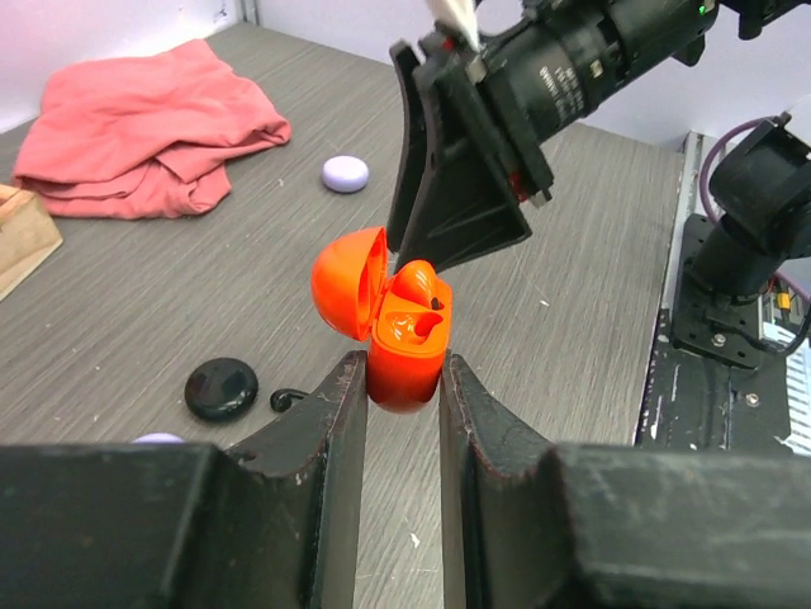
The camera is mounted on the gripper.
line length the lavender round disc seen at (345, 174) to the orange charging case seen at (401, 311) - 40.6 cm
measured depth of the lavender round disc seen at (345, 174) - 51.2 cm
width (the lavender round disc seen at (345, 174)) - 4.9 cm
